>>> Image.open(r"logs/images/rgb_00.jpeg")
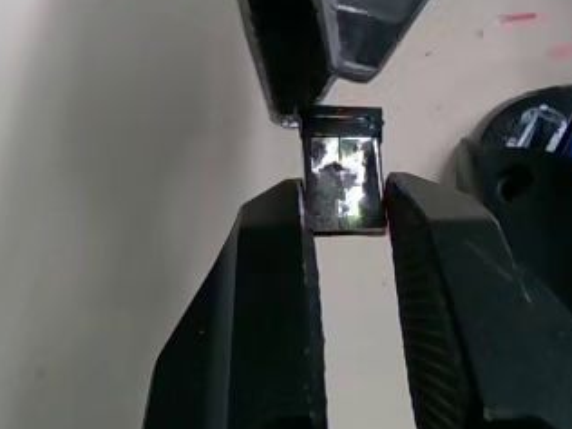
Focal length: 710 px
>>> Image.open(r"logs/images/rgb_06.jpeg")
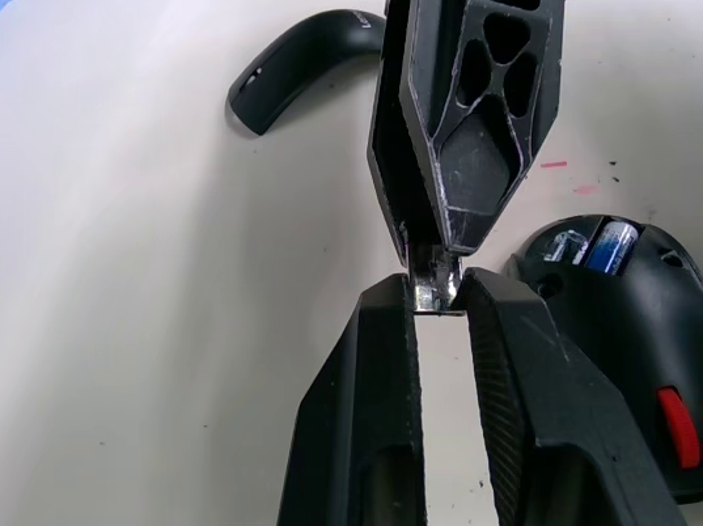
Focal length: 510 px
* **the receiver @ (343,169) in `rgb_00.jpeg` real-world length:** 1.8cm
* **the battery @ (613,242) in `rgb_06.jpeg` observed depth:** 18.0cm
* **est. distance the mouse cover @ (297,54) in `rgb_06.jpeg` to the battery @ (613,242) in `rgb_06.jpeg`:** 20.7cm
